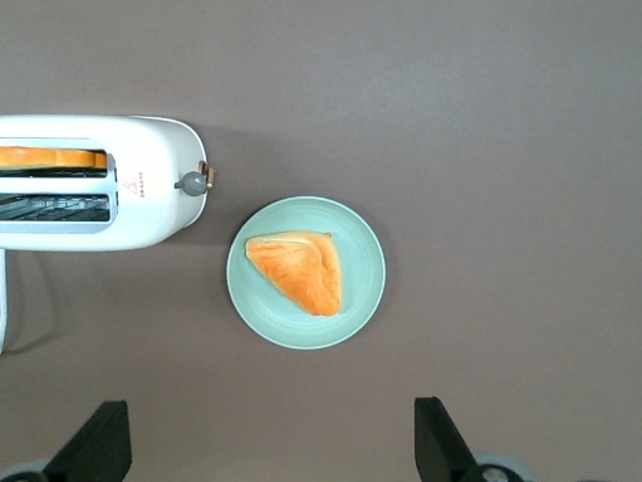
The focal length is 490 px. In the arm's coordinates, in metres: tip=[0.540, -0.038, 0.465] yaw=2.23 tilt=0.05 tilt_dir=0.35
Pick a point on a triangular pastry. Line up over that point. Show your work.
Triangular pastry: pixel (299, 262)
Spot straight below the gripper: (306, 205)
Error right in the picture ≈ -0.008 m
Error up in the picture ≈ -0.063 m
Picture right, in the arm's axes = (cos(yaw), sin(yaw)) = (cos(2.23), sin(2.23)) = (-0.612, 0.790)
Picture up, in the arm's axes = (-sin(yaw), cos(yaw)) = (-0.790, -0.612)
Move = error right × picture right + error up × picture up = -0.008 × (-0.612, 0.790) + (-0.063) × (-0.790, -0.612) = (0.055, 0.032) m
Target = tip + move = (0.540, -0.038) + (0.055, 0.032) = (0.595, -0.006) m
Distance to move = √(0.055² + 0.032²) = 0.064 m
Lined up before the move (within 0.02 m)? 0.064 ≥ 0.02, so no
